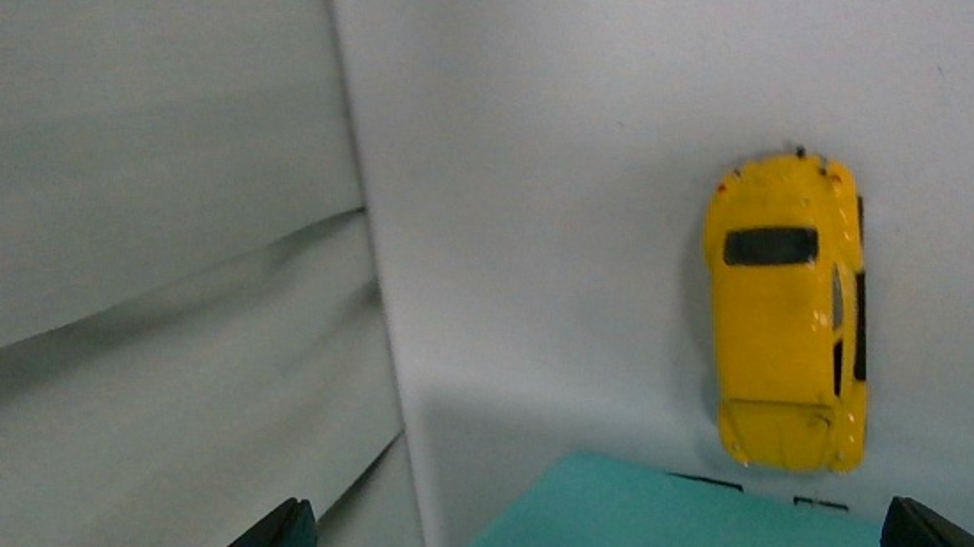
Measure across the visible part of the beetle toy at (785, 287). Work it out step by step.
True size ≈ 10.3 cm
Edge pixels: (779, 154), (794, 470)
Size in the image = √((794 - 779)² + (470 - 154)²) = 316 px
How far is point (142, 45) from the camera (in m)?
0.191
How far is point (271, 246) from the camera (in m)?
0.259
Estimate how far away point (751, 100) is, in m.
0.224
